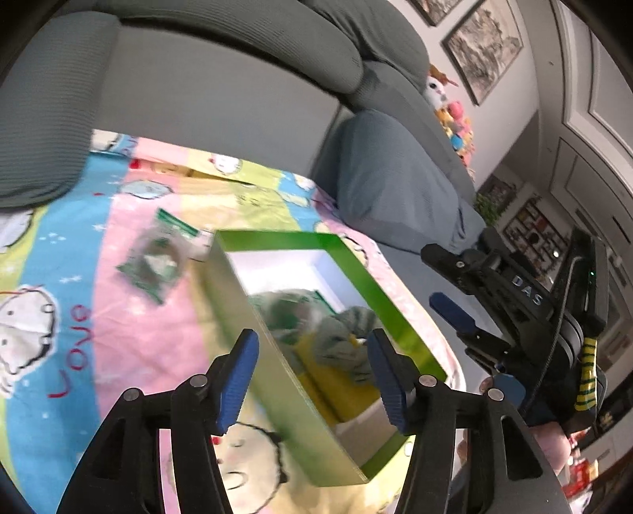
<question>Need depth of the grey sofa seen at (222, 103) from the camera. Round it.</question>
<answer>41cm from the camera.</answer>
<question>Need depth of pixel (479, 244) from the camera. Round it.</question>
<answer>135cm from the camera.</answer>
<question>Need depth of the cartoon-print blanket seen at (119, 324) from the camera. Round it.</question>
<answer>18cm from the camera.</answer>
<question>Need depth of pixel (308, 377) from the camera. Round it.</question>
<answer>22cm from the camera.</answer>
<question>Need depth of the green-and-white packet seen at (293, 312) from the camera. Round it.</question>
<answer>23cm from the camera.</answer>
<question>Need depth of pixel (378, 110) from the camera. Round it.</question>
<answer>59cm from the camera.</answer>
